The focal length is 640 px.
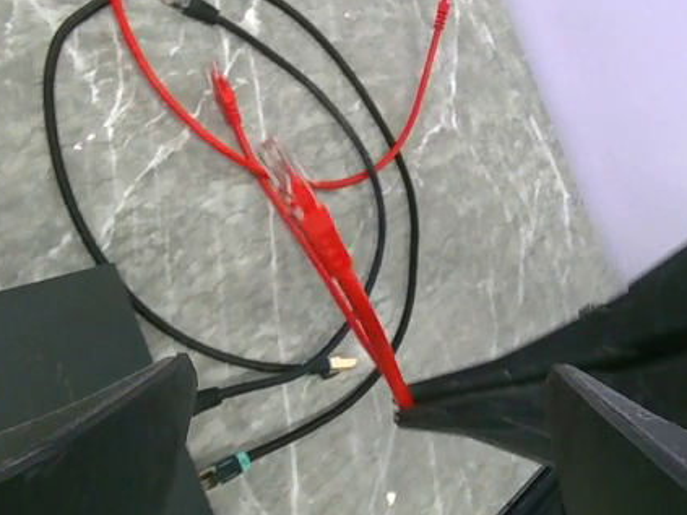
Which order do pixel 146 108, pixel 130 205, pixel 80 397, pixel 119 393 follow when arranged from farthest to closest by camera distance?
pixel 146 108, pixel 130 205, pixel 80 397, pixel 119 393

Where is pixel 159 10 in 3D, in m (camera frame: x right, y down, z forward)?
(-0.120, -0.162, 0.438)

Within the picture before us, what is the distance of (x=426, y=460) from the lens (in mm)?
473

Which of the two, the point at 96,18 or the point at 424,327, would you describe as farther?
the point at 424,327

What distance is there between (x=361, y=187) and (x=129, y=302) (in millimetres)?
223

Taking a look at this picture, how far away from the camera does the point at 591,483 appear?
0.357 ft

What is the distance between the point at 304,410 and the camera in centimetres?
42.1

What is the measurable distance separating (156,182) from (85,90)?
6.5cm

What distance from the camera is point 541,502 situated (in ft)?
1.74

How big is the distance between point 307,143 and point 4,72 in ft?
0.66

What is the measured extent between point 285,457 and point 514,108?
45.8 cm

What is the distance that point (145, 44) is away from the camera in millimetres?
423

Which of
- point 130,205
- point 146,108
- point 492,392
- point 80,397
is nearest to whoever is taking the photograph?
point 492,392

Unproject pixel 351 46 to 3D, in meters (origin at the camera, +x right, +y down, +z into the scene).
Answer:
(0.008, -0.176, 0.546)

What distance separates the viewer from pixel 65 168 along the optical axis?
1.215 ft

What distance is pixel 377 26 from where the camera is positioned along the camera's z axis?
1.885 ft

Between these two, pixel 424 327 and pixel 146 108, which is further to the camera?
pixel 424 327

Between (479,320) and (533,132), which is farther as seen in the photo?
(533,132)

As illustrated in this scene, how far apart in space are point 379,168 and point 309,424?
0.22m

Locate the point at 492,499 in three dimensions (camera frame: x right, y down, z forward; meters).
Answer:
(0.124, 0.200, 0.506)

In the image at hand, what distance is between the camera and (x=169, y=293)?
387mm

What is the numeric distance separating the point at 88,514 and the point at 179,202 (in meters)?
0.32

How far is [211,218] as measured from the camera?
41.9 centimetres
